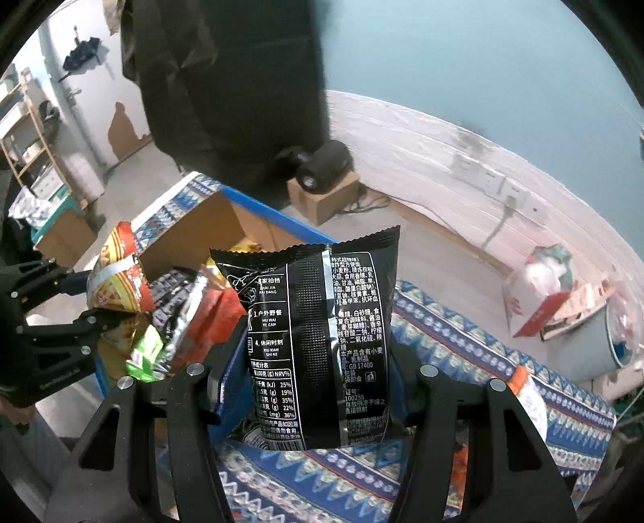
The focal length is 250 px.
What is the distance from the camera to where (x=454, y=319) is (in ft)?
0.915

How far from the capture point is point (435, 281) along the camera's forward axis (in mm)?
748

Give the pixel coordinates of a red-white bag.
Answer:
(539,290)

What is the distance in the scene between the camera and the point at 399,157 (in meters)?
0.771

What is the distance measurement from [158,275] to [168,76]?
21.22 inches

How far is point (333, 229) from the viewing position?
91.3cm

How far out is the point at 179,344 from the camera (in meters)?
0.253

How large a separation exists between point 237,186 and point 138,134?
2010 mm

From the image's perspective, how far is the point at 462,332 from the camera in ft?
0.886

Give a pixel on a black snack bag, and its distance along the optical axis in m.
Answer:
(322,342), 0.090 m

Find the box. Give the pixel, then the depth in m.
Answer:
[209, 229], 0.364 m

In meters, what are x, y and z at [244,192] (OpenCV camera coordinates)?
(-0.233, -0.233, 0.813)

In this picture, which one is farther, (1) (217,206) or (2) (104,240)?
(2) (104,240)

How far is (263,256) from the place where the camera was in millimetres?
107

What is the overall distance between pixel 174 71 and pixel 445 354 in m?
0.788

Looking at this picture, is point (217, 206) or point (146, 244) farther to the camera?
point (146, 244)

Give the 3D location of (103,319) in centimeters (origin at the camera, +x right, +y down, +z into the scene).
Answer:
(-14.9, 4.2, 12.7)

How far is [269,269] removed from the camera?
0.104m

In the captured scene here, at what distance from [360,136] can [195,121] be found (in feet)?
1.877

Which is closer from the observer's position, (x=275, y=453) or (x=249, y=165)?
(x=275, y=453)
